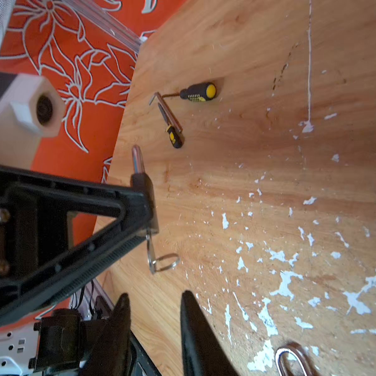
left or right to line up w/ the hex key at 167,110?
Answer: Right.
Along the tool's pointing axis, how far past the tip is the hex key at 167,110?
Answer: 432 mm.
